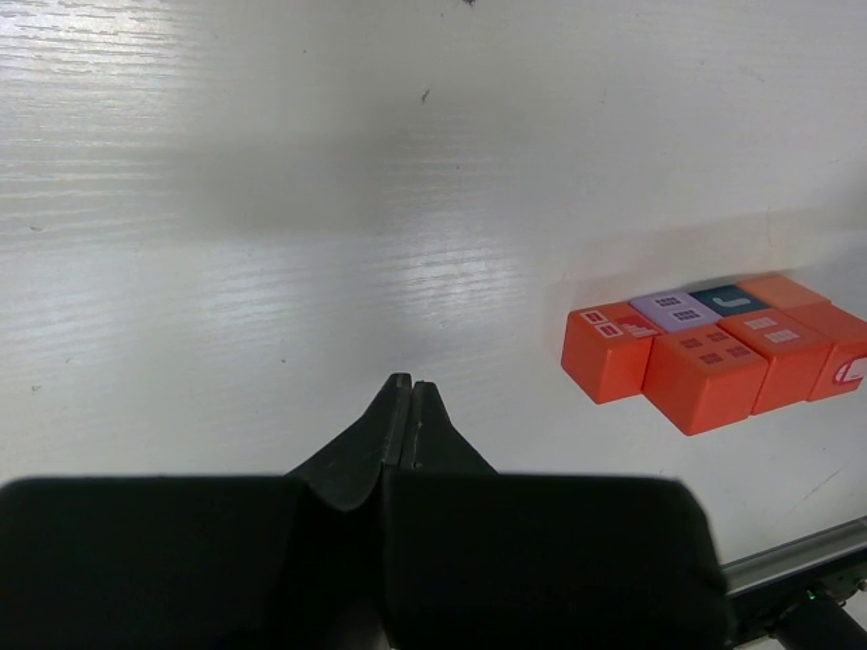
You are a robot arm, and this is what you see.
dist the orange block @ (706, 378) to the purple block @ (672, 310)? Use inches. About 1.9 in apart.
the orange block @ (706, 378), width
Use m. Best guess: 0.045 m.
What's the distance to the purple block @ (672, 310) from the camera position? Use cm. Depth: 22.9 cm.
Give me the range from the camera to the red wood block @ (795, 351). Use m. The depth is 0.199 m.
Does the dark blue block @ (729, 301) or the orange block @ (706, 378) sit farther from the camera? The dark blue block is farther.
